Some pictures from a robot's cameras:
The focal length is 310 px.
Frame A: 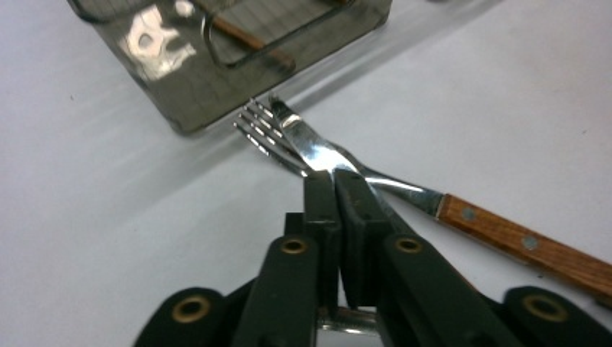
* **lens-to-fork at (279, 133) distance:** 16.4cm
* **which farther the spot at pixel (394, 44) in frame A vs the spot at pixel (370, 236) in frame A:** the spot at pixel (394, 44) in frame A
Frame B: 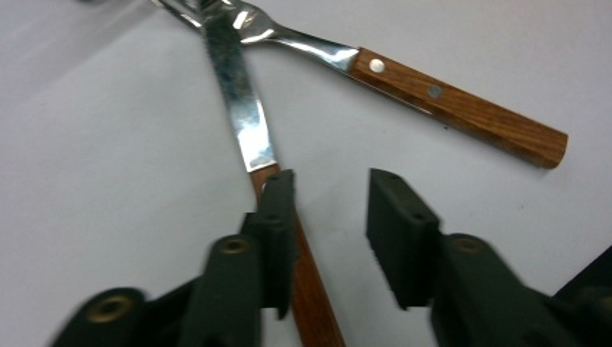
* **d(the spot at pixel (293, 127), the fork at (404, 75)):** 5.3cm
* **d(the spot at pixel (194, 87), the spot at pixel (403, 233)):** 11.8cm
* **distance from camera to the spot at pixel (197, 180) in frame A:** 16.0cm
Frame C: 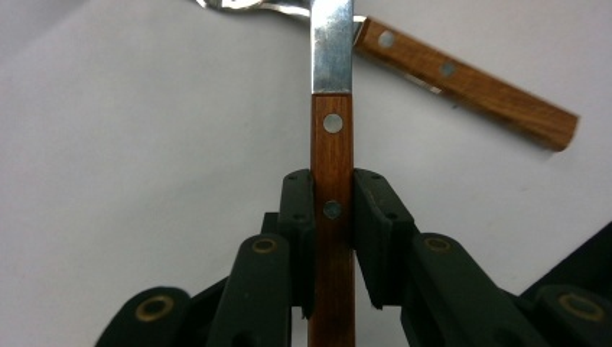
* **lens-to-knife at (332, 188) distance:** 9.1cm
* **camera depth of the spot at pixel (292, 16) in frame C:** 13.2cm
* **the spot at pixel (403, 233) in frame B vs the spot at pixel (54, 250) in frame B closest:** the spot at pixel (403, 233) in frame B
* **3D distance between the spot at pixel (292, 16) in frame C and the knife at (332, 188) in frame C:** 8.2cm
